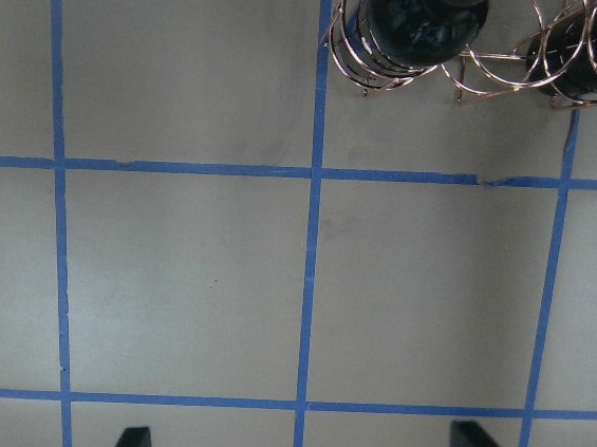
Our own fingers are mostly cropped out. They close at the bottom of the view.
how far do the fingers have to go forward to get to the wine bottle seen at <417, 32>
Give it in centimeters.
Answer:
13.5 cm
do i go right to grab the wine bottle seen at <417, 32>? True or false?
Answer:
True
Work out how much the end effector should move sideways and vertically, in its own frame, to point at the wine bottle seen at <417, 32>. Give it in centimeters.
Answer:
Right by 7.7 cm / up by 17.4 cm
